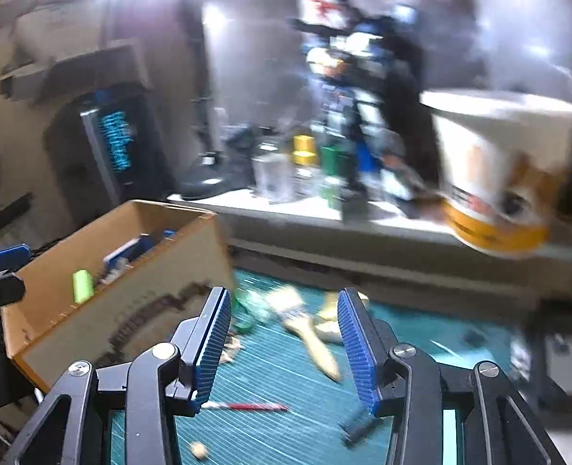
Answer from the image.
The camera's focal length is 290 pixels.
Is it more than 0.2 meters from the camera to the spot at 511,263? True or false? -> True
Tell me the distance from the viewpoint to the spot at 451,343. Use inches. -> 12 inches
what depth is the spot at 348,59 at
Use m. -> 0.26 meters
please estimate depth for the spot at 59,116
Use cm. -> 51 centimeters
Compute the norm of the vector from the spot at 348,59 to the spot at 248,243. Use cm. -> 41 centimeters
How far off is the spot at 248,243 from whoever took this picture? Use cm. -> 59 centimeters
